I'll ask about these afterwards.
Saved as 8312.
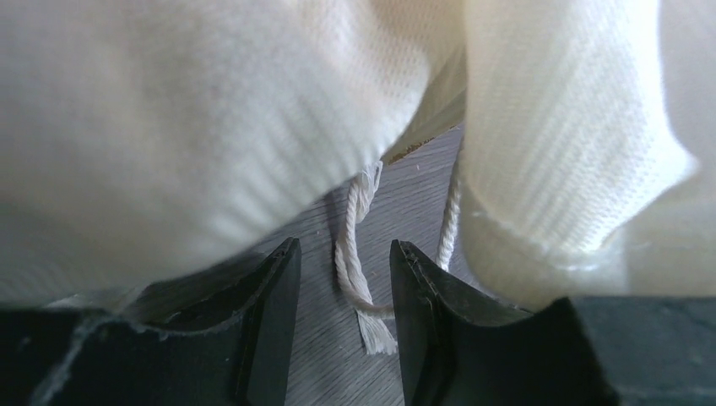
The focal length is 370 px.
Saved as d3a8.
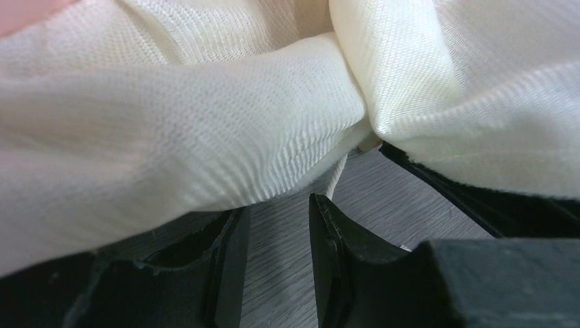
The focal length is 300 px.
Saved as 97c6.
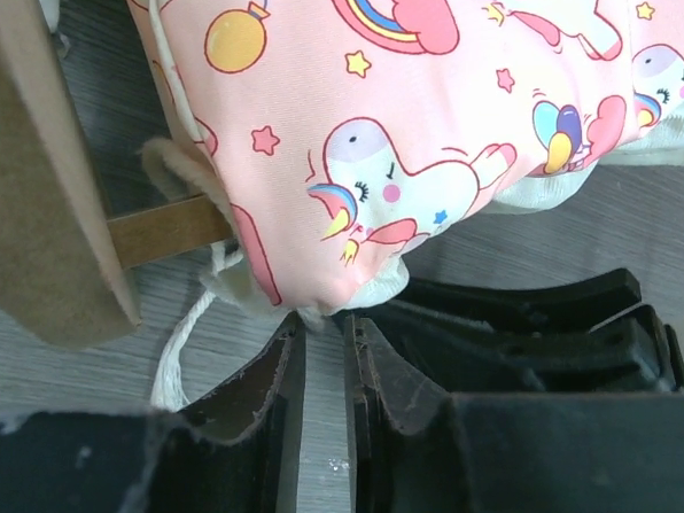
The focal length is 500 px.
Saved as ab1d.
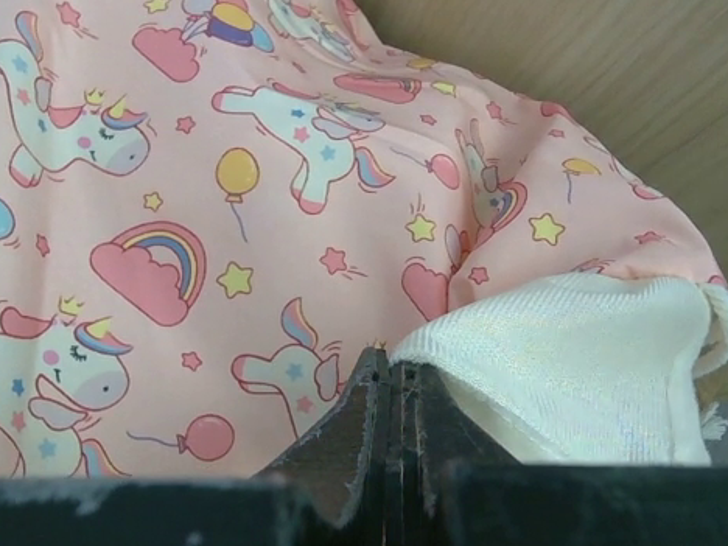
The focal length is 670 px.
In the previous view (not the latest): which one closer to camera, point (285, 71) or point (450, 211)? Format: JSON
{"estimate": "point (285, 71)"}
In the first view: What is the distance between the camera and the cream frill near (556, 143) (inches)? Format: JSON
{"estimate_in": 2.3}
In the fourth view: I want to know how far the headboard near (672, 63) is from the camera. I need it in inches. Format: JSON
{"estimate_in": 10.4}
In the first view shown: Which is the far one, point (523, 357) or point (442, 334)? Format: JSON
{"estimate": "point (442, 334)"}
